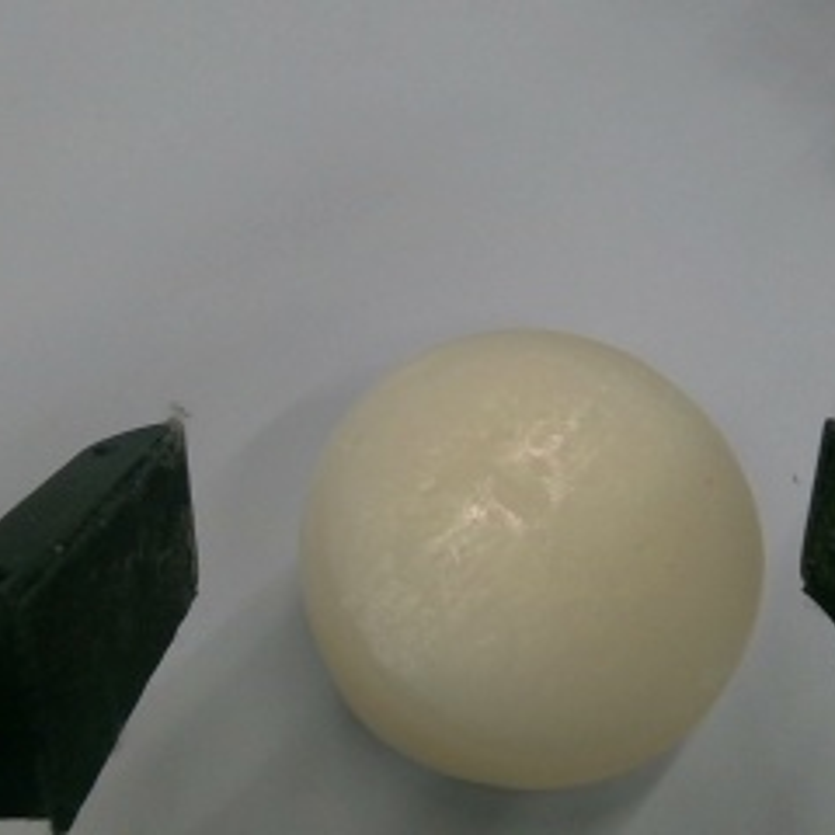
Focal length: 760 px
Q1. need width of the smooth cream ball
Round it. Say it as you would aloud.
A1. Six centimetres

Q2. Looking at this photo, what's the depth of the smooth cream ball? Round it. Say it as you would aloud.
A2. Ten centimetres

